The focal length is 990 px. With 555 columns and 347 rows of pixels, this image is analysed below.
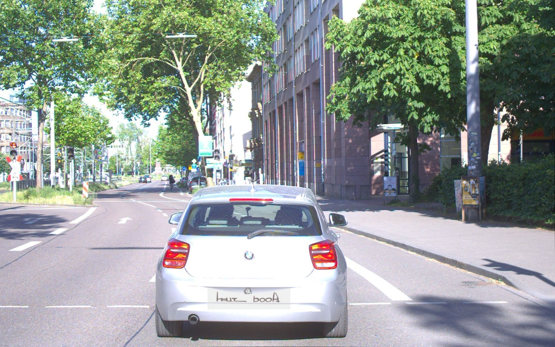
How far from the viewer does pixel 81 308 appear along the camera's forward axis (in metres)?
11.7

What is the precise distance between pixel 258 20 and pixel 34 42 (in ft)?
65.0

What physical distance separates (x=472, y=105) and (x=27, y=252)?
14659 mm

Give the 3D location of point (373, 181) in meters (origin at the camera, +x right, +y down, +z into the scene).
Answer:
(5.16, 0.58, 52.02)

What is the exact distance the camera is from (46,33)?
52807 millimetres

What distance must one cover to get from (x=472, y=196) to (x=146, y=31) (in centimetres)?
4822

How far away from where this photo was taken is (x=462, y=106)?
34.6m

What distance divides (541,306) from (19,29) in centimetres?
4436

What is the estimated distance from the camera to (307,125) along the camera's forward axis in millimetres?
74496

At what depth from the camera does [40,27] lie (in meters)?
51.9

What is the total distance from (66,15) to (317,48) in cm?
2116

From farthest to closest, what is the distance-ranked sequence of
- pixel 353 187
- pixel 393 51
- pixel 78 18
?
1. pixel 78 18
2. pixel 353 187
3. pixel 393 51

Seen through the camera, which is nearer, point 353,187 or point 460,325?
point 460,325

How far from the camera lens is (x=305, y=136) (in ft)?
246

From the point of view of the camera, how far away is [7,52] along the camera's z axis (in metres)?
52.3

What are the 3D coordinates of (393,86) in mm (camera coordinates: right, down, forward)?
(3566, -2492, 29939)

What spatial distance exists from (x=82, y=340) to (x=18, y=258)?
32.2 feet

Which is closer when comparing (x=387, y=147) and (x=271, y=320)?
(x=271, y=320)

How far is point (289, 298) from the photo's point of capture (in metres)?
8.23

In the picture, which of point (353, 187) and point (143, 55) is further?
point (143, 55)

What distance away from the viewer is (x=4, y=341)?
31.1ft

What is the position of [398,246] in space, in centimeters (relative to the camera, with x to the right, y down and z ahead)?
(274, 170, 2214)

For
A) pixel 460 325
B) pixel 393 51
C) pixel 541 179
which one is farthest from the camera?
pixel 393 51
